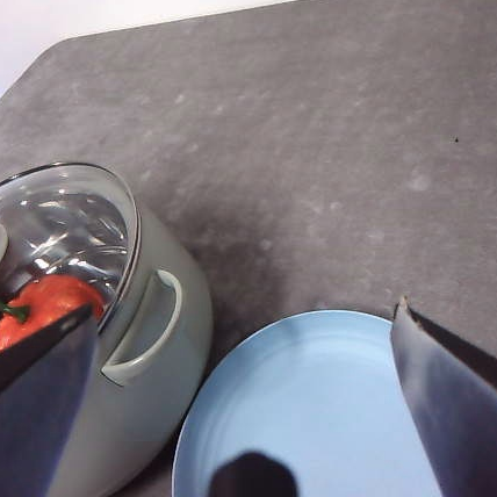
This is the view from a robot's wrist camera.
Measured horizontally, which side edge of the photo is a shorter distance from the lid at (x=58, y=218): right or left?
left
To approach the lid at (x=58, y=218) from its side facing away from the gripper, should you come in from the right or left, in the camera's view?
left
